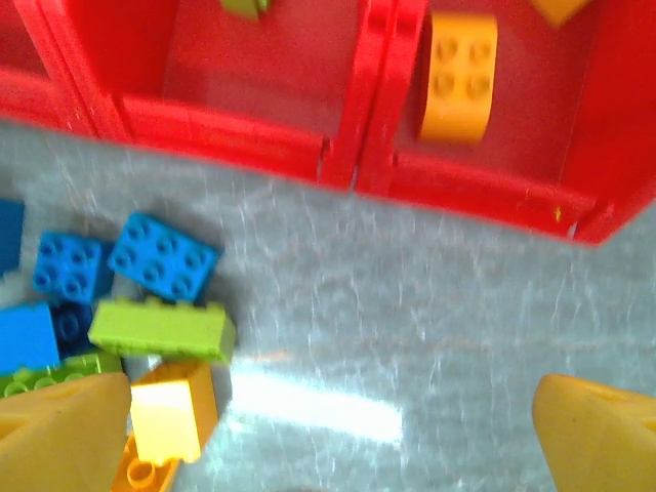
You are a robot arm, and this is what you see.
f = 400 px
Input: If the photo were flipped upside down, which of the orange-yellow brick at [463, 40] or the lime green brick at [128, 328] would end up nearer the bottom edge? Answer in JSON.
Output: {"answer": "the orange-yellow brick"}
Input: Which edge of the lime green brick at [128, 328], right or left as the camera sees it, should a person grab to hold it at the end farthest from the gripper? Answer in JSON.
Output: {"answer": "left"}
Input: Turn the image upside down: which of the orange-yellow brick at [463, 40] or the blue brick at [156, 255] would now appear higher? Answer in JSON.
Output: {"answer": "the blue brick"}
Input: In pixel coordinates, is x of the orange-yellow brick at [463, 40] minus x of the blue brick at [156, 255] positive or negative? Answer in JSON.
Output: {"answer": "positive"}
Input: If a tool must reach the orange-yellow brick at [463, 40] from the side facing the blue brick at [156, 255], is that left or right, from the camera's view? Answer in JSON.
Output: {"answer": "left"}
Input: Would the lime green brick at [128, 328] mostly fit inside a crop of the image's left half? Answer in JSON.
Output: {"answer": "yes"}
